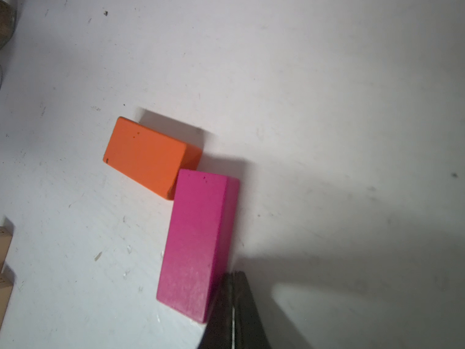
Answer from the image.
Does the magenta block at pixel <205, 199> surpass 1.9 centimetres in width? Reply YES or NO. YES
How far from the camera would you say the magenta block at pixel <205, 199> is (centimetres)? about 9.6 centimetres
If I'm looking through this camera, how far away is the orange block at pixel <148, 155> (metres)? about 0.114 metres
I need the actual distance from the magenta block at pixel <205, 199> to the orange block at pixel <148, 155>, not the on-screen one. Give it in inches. about 1.7 inches
